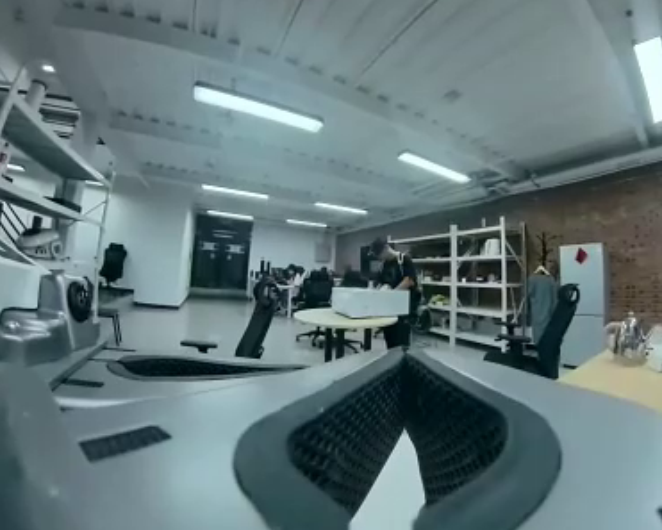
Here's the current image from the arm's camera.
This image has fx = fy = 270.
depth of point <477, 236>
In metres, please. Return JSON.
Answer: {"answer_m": 3.91}
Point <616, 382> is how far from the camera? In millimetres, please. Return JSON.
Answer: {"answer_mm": 623}
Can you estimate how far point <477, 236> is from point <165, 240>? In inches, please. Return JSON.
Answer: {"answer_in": 263}
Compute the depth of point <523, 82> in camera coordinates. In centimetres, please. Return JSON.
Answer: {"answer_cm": 161}
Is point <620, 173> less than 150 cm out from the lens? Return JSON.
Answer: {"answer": false}
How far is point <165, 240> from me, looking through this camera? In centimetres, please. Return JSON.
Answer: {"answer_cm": 623}
